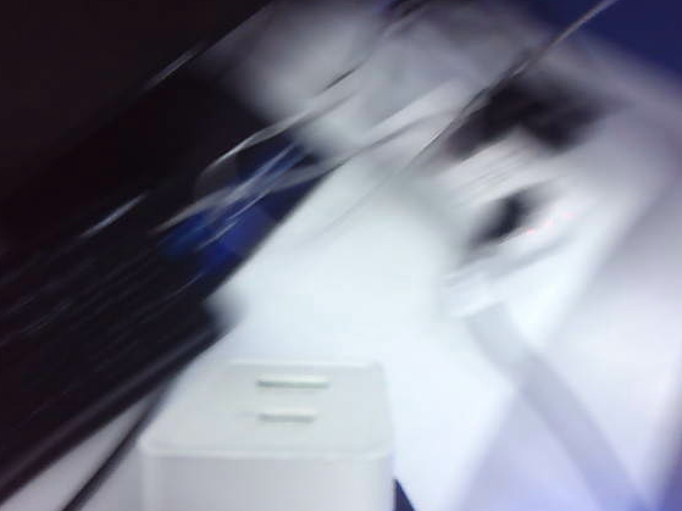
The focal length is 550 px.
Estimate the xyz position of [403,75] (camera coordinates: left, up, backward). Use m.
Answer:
(-0.067, 0.196, -0.605)

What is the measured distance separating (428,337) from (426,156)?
16.8cm

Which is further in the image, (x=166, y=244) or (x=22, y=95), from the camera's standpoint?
(x=166, y=244)

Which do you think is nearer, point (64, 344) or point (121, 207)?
point (64, 344)

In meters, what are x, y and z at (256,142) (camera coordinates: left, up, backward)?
(0.079, 0.107, -0.524)

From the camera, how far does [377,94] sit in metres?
0.586

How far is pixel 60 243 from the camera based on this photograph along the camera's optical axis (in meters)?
0.417

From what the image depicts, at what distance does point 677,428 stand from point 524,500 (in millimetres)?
174

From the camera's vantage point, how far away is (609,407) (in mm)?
478

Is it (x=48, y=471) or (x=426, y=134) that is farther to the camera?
(x=426, y=134)

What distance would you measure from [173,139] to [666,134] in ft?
1.849

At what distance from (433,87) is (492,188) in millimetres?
164

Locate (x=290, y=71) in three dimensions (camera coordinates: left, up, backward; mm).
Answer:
(53, 196, -596)

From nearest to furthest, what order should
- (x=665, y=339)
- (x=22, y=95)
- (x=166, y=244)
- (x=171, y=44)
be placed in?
1. (x=22, y=95)
2. (x=171, y=44)
3. (x=166, y=244)
4. (x=665, y=339)

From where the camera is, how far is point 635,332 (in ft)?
1.701

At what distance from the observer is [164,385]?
1.298 ft

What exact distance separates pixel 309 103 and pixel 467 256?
229 millimetres

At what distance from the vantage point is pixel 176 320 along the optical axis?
39.3 centimetres

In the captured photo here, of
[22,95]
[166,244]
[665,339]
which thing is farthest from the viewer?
[665,339]

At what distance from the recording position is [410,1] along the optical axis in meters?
0.689

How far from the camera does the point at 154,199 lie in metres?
0.470

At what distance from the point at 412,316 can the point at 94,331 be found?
0.239 m

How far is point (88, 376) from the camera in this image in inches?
14.52
